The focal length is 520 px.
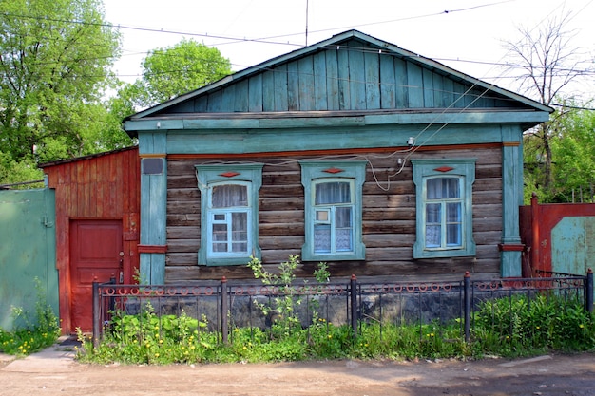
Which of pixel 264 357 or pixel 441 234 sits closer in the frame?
pixel 264 357

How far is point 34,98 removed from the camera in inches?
898

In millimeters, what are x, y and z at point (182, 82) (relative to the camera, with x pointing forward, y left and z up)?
(31266, 6952, 6981)

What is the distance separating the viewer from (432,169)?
30.6 ft

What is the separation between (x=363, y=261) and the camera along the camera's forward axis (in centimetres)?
926

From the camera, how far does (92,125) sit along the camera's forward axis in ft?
82.0

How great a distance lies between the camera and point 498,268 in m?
9.34

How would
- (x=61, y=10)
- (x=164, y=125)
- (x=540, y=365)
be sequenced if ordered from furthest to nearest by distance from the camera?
1. (x=61, y=10)
2. (x=164, y=125)
3. (x=540, y=365)

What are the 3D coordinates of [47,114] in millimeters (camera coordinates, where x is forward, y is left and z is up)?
(23969, 11558, 3860)

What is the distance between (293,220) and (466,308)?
10.7 ft

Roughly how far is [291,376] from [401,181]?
4.18 metres

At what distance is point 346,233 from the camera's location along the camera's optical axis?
30.7 feet

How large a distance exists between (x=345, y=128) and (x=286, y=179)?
1.39 m

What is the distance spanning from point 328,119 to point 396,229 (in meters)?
2.31

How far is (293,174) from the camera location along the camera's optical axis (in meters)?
9.28

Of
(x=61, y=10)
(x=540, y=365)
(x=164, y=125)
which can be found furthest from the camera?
(x=61, y=10)

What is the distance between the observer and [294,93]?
9.46 m

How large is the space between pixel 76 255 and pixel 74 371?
3065 millimetres

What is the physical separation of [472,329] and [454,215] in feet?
7.80

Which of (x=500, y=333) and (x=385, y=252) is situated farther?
(x=385, y=252)

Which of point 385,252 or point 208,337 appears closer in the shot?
point 208,337

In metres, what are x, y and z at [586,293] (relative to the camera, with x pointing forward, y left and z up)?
(7.82, -4.36, -1.45)

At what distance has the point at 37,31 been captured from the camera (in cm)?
2284
